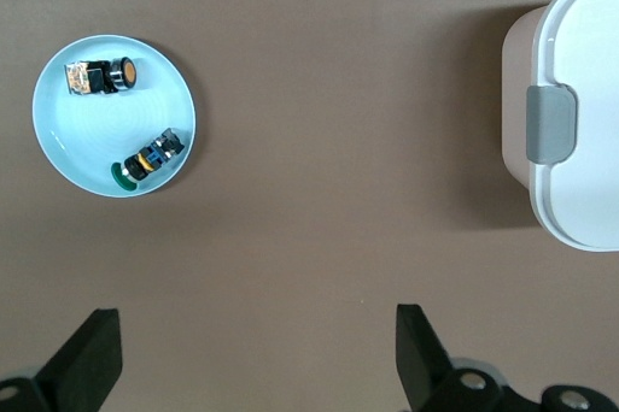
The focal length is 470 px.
### how wide would u say the light blue plate near (87, 134) is
The real-world width of the light blue plate near (87, 134) is close to 7.2 in.

